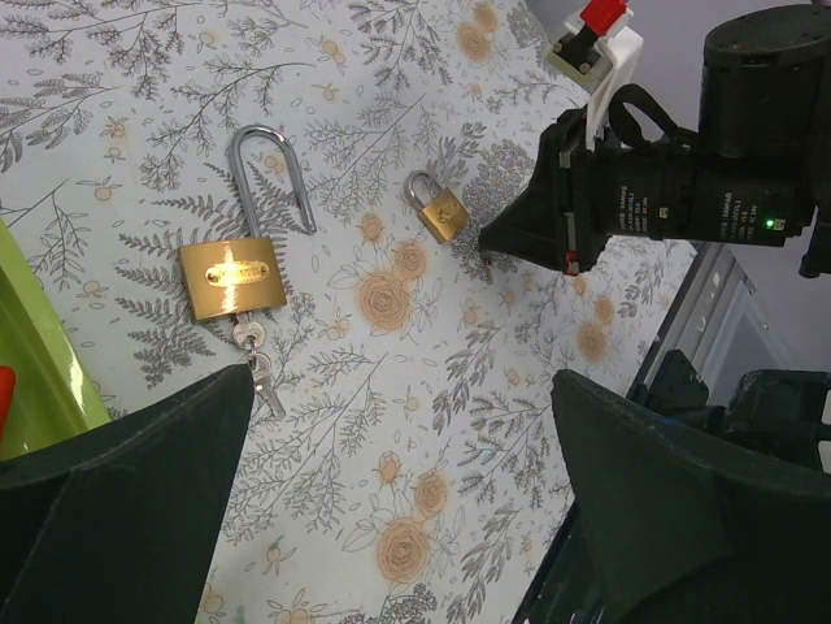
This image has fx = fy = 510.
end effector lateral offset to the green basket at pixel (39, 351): Left: 14.9 centimetres.
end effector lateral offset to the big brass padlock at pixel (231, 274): Left: 10.3 centimetres.
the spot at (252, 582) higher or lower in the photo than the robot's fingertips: Lower.
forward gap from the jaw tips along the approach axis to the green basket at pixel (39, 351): 3.9 centimetres.
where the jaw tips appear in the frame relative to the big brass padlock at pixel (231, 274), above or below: Below.
